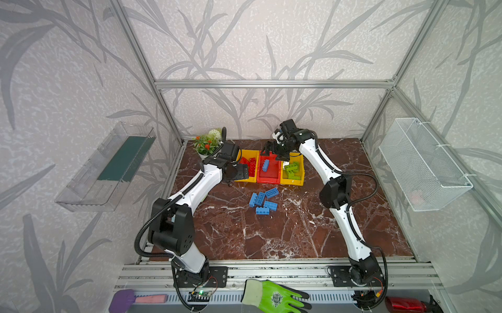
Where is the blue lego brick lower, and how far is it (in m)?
(262, 210), 0.906 m
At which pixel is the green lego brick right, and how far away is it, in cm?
(291, 176), 102.8 cm
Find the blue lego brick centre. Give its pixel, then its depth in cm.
(273, 206), 93.2 cm
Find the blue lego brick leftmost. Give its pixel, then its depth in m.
(254, 195), 0.951 m
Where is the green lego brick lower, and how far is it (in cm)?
(292, 168), 104.3 cm
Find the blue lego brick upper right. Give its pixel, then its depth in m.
(271, 193), 0.966 m
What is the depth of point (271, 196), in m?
0.965
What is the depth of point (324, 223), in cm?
89.3
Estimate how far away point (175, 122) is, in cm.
115.2
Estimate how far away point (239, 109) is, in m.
1.102
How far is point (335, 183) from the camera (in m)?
0.628
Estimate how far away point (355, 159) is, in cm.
113.6
